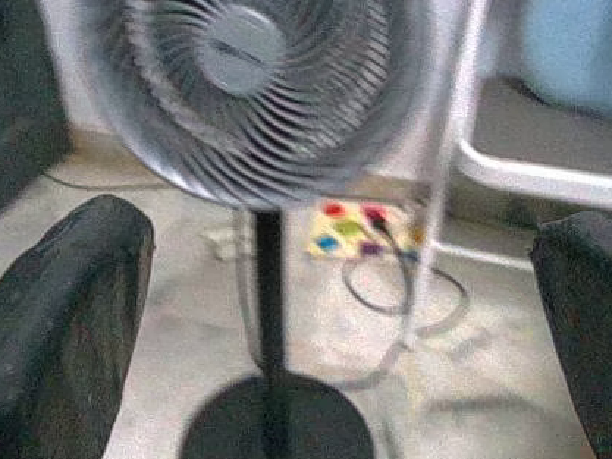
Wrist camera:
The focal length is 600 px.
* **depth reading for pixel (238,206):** 18 in
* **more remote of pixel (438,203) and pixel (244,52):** pixel (438,203)
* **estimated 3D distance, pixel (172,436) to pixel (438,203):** 22 in
